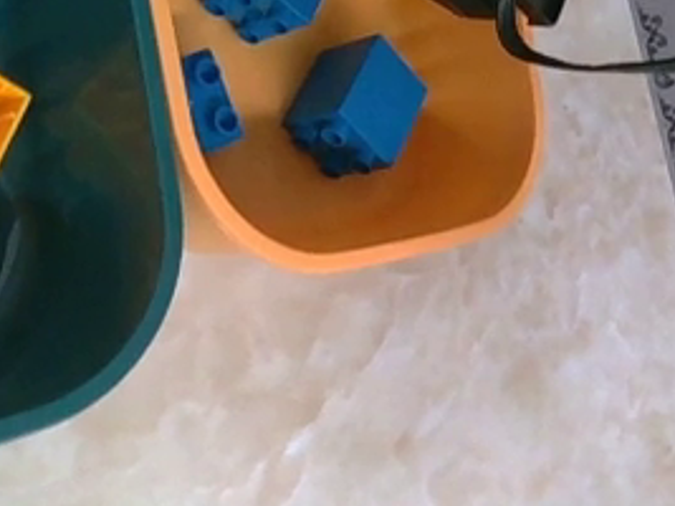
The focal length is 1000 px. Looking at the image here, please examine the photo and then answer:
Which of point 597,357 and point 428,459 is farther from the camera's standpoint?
point 597,357

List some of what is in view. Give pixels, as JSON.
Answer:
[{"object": "orange tub", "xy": [345, 231]}]

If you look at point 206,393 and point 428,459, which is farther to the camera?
point 428,459

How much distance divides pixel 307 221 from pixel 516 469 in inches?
6.39

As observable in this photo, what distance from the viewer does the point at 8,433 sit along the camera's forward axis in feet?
0.736

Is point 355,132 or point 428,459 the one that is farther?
point 428,459

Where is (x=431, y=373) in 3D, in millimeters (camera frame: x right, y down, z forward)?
(39, 49, 411)

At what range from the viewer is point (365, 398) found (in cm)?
38.6

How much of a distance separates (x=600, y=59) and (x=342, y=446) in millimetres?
263

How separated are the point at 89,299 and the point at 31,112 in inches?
2.40

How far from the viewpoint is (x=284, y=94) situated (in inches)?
14.44

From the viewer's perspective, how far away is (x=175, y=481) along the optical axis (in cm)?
32.8

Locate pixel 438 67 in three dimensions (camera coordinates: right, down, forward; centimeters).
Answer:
(4.0, -7.4, 39.2)

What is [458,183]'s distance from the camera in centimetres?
37.3

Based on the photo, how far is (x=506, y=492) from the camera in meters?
0.437

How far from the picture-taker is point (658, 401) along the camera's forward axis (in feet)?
1.725

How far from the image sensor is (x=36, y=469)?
298 millimetres

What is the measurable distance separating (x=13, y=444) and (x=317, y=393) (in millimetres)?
116
